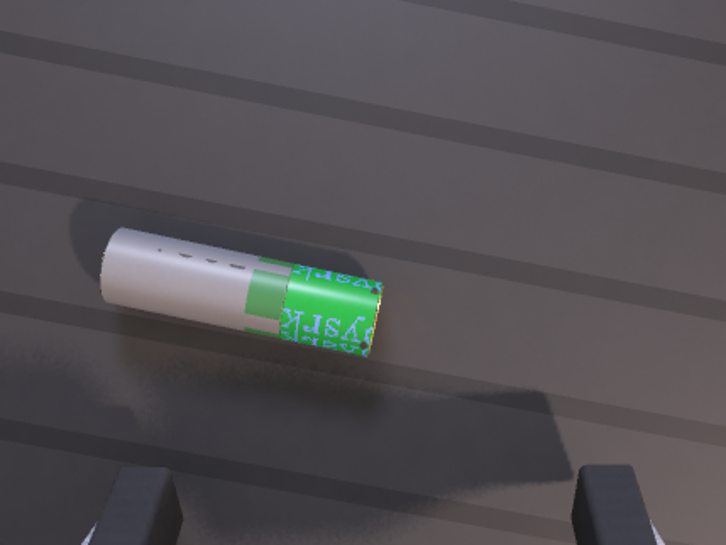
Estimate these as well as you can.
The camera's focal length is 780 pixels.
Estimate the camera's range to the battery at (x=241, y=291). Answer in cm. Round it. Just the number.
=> 14
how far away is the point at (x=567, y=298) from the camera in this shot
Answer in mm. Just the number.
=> 154
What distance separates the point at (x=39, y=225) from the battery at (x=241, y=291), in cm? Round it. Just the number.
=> 5
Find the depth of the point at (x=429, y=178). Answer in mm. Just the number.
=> 156
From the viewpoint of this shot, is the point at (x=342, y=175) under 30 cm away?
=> yes
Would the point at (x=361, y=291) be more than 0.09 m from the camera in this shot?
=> yes
